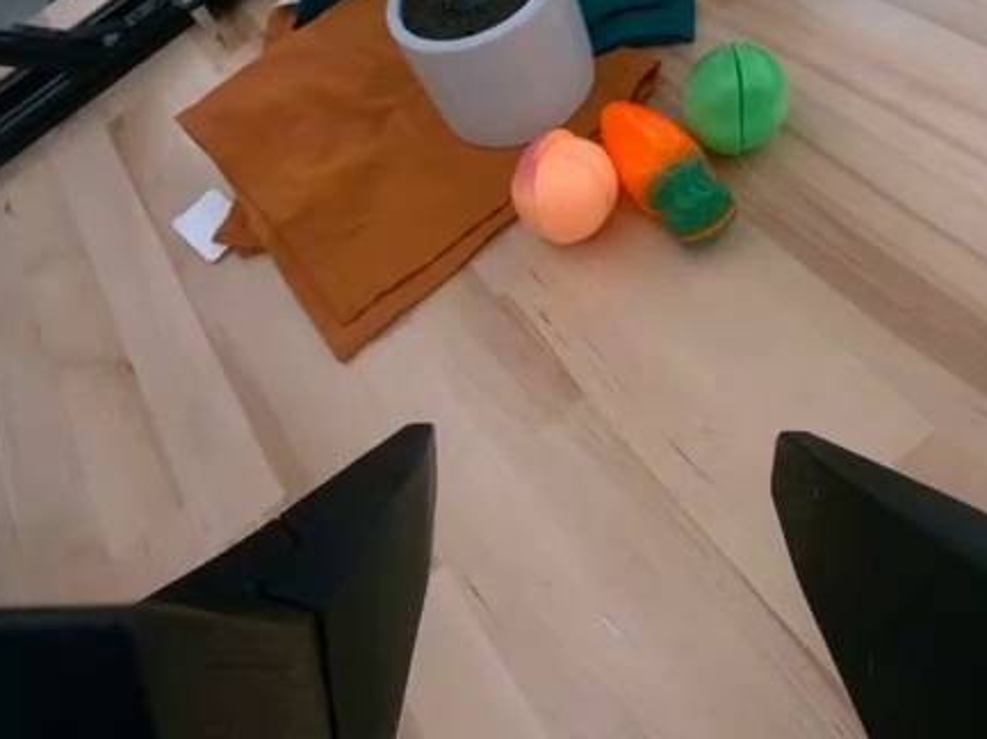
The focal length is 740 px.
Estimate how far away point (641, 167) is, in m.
0.337
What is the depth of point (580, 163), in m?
0.340
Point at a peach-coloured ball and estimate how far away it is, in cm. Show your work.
Location: (566, 181)
Endpoints: (536, 229), (594, 141)
Size in pixels = sqrt((594 - 536)^2 + (229 - 141)^2) = 105 px
Real size: about 5.0 cm
Distance from the camera = focal length * real size / size in pixels = 740 * 5.0 / 105 = 35.2 cm
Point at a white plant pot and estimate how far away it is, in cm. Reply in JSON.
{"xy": [504, 76], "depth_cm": 36.8}
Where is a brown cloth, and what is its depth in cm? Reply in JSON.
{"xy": [368, 195], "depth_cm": 42.0}
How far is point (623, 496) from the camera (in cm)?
30.3
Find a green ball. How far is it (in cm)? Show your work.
Location: (739, 96)
Endpoints: (736, 44), (736, 153)
Size in pixels = 153 - 44 = 109 px
Real size: about 4.9 cm
Distance from the camera = focal length * real size / size in pixels = 740 * 4.9 / 109 = 33.3 cm
